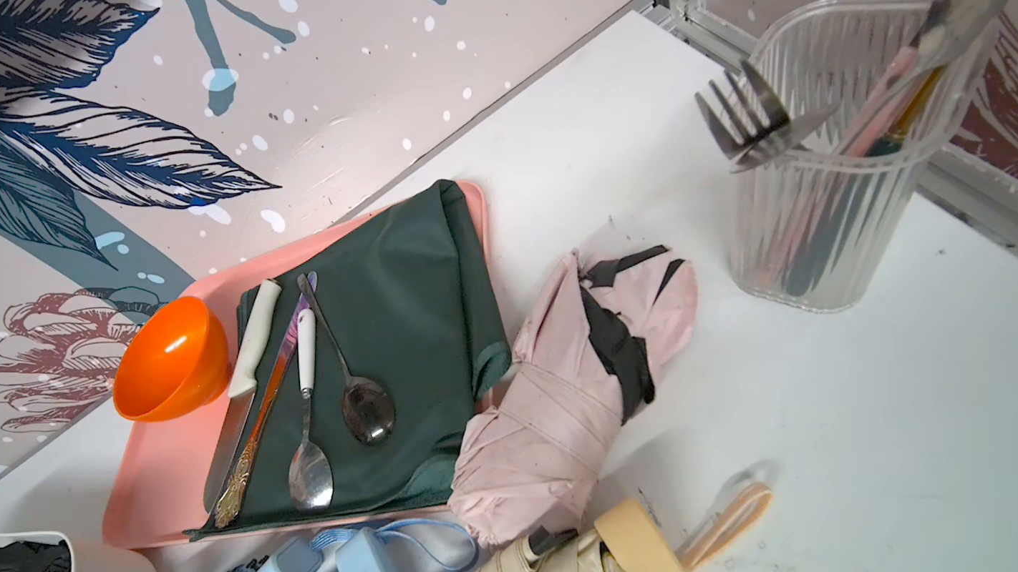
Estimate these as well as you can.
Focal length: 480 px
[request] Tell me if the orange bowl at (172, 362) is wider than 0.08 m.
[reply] Yep
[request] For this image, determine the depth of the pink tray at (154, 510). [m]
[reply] 0.428 m.
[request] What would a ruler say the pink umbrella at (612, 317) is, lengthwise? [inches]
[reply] It measures roughly 6.9 in.
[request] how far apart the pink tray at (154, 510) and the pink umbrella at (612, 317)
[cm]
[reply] Roughly 42.2 cm in a straight line.
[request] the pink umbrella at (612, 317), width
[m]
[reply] It measures about 0.066 m.
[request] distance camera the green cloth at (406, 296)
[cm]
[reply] 38.8 cm, roughly.
